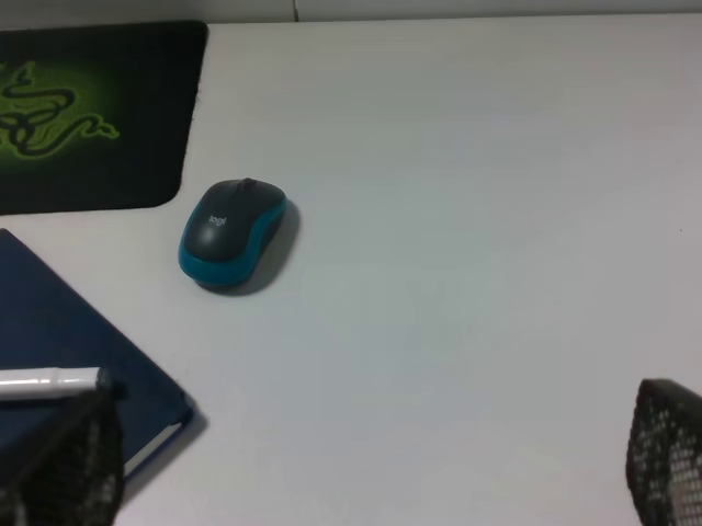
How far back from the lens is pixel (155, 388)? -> approximately 39.5cm
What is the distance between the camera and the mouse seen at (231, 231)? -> approximately 43.1cm
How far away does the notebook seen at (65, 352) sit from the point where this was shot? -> approximately 41.4cm
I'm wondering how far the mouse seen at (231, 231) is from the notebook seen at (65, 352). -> approximately 12.7cm
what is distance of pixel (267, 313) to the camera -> approximately 43.3cm
